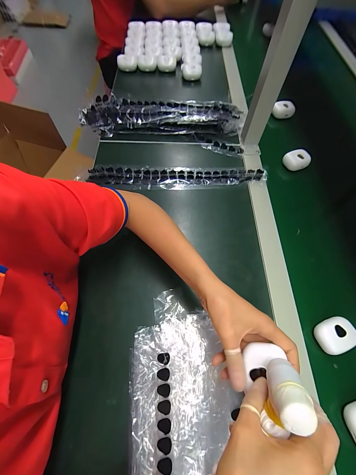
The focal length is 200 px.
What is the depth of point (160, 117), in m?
0.48
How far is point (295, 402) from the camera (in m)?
0.15
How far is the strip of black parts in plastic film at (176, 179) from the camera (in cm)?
45.1
